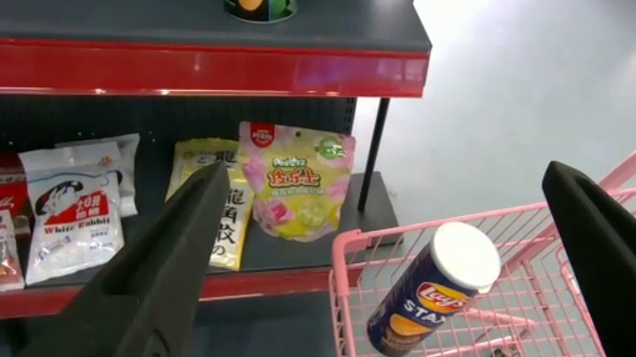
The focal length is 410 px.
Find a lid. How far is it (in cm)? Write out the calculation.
Location: (462, 247)
Endpoints: (435, 232), (497, 279)
Apparent size = sqrt((497 - 435)**2 + (279 - 232)**2) = 78 px
Actual size ~ 6.7 cm
Distance from the camera = focal length * actual size / apparent size = 410 * 6.7 / 78 = 35.2 cm
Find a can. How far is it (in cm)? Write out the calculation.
Location: (451, 272)
Endpoints: (405, 272), (456, 312)
Apparent size = sqrt((456 - 405)**2 + (312 - 272)**2) = 65 px
Actual size ~ 6.2 cm
Distance from the camera = focal length * actual size / apparent size = 410 * 6.2 / 65 = 39.1 cm
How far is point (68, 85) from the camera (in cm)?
31.9
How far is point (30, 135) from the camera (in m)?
0.739
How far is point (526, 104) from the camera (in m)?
1.974
